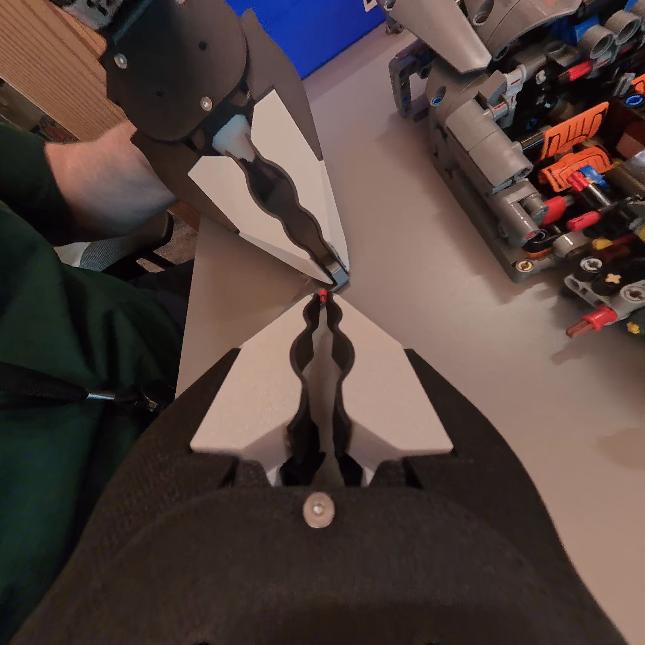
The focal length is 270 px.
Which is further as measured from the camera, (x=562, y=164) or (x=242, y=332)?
(x=242, y=332)

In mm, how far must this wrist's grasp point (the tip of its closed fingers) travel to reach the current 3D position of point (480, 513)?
117

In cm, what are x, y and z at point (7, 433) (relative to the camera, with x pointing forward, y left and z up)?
(15.3, 17.8, -6.3)

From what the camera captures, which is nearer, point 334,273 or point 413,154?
point 334,273

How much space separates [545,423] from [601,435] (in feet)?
0.057

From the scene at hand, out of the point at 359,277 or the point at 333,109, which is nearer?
the point at 359,277

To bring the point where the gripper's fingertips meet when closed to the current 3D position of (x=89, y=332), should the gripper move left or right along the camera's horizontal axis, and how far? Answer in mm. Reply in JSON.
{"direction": "left", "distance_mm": 184}

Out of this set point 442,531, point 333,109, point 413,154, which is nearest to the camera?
point 442,531

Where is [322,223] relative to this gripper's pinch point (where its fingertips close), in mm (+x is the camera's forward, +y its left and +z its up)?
(8, 0, 44)

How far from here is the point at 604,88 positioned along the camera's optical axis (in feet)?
0.387

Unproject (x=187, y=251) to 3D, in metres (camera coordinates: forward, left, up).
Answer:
(1.590, 0.792, 0.419)

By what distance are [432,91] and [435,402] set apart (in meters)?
0.167

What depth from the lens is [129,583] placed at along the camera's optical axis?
41mm

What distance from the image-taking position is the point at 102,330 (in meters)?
0.221

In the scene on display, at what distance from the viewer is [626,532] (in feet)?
0.314

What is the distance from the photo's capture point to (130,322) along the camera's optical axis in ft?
0.804

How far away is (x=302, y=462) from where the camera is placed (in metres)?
0.150

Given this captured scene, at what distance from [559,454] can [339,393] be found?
0.335ft

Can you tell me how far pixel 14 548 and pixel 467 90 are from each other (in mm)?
329

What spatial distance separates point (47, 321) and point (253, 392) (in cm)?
21.1

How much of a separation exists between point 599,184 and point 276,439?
6.00 inches

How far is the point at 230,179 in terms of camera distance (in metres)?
0.152

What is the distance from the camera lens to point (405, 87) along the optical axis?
190 millimetres

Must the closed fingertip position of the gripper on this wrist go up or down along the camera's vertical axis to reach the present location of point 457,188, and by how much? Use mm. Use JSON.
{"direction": "up", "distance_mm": 63}

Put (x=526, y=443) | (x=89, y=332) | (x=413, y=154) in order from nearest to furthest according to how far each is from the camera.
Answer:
(x=526, y=443)
(x=413, y=154)
(x=89, y=332)

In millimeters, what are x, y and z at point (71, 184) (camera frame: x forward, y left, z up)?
(273, 253, 139)

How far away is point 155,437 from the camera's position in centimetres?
6.6
